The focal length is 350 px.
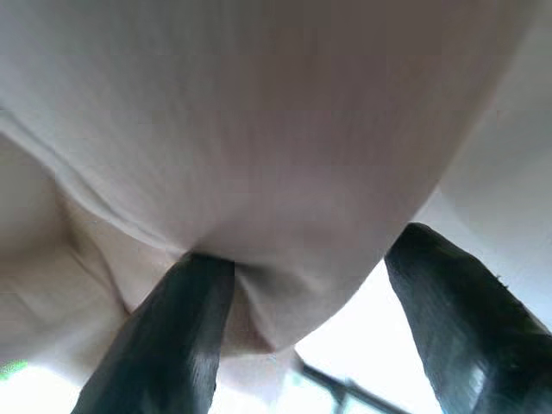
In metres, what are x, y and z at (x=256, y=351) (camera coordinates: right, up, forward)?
(-0.006, -0.045, 0.110)

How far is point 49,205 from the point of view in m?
0.739

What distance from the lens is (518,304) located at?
6.1 centimetres

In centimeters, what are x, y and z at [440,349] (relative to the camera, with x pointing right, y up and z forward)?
(3.2, -2.7, 6.7)

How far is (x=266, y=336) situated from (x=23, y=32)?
0.104m

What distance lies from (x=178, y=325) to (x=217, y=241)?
1.9 centimetres

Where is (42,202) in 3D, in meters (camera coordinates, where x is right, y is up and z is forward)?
(-0.491, 0.018, 0.720)

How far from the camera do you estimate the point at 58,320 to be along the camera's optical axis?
2.757 ft

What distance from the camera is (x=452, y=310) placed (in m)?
0.065

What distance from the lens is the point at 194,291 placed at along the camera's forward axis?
7.0cm

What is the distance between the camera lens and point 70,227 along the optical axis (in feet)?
2.742

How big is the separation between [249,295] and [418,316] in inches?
1.59

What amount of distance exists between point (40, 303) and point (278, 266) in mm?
964

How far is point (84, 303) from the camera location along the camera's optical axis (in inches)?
33.64

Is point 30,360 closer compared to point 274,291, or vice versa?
point 274,291

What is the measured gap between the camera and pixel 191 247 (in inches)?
2.96

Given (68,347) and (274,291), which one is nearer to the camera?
(274,291)

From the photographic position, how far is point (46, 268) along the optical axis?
837 millimetres
